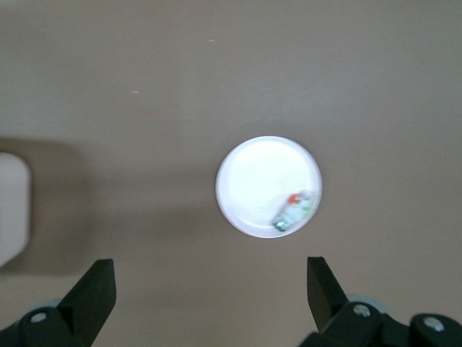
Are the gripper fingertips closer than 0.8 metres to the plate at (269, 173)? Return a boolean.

True

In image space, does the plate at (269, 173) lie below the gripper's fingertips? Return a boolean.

False

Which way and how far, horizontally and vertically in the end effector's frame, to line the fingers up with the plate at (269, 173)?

0.082 metres to the right and 0.042 metres down

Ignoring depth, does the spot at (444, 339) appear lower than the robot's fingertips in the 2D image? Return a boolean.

True

